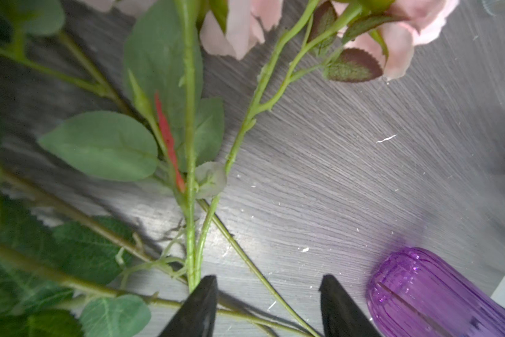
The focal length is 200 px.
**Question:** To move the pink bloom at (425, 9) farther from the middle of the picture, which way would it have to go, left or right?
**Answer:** Right

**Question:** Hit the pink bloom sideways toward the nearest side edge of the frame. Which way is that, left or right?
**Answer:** Right

